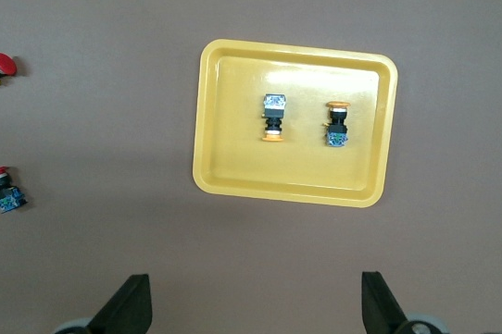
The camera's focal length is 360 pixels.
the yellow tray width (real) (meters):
0.336
